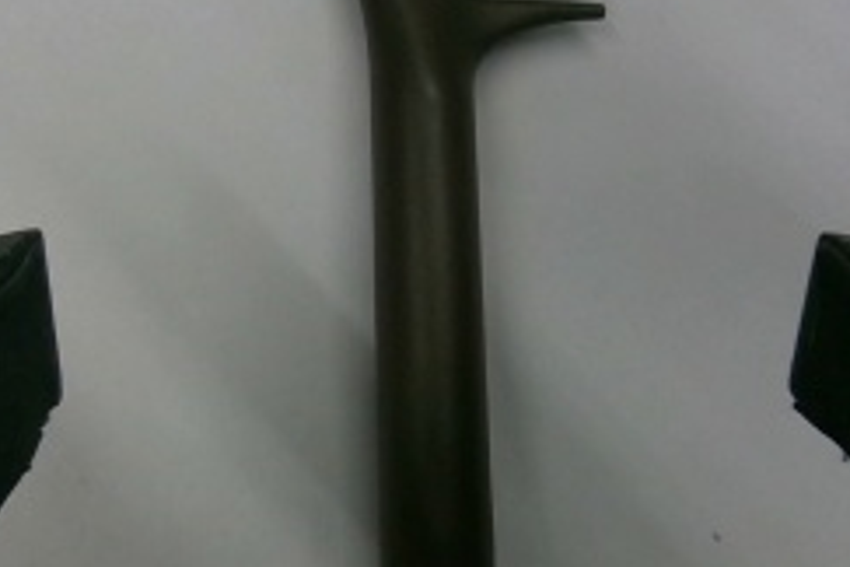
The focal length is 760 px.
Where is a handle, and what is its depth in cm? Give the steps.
Pixel: (428, 299)
Edges: (379, 333), (480, 331)
Apparent size = √((480 − 379)² + (333 − 331)²) = 101 px
Real size ≈ 1.7 cm
Depth = focal length × real size ÷ apparent size = 760 × 1.7 ÷ 101 = 12.8 cm
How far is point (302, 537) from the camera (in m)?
0.14
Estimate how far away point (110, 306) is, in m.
0.14
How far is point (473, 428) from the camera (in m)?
0.13
